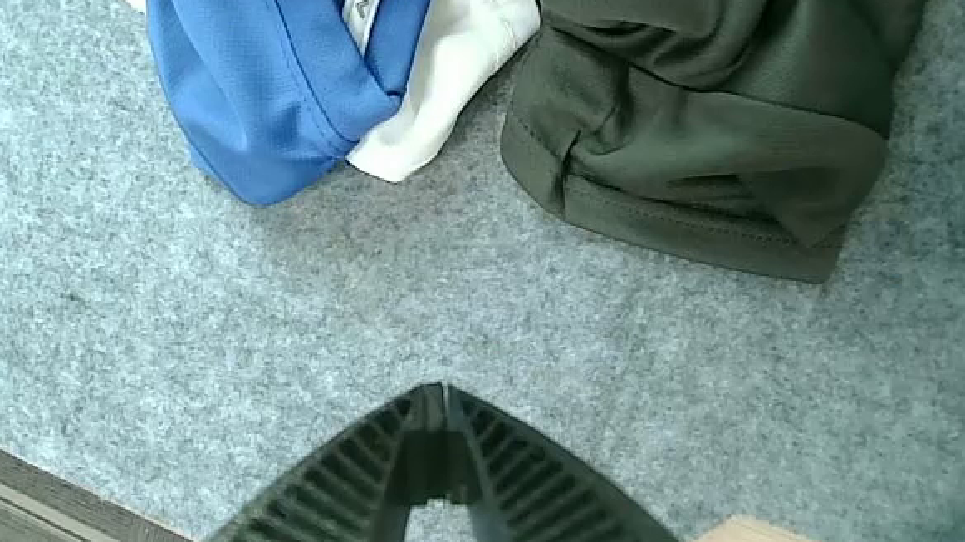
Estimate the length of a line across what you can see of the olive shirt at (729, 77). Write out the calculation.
Physical span ≈ 10.5 cm
Endpoints: (519, 76), (891, 79)
Span in pixels = √((891 − 519)² + (79 − 76)²) = 372 px
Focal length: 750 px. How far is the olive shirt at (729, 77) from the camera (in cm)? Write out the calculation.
Depth = focal length × physical span / span in pixels = 750 × 10.5 / 372 = 21.2 cm
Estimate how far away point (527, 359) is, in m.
0.258
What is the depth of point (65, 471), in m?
0.310
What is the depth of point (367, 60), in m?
0.225
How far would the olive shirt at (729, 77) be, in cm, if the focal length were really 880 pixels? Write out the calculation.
Depth = focal length × physical span / span in pixels = 880 × 10.5 / 372 = 24.8 cm
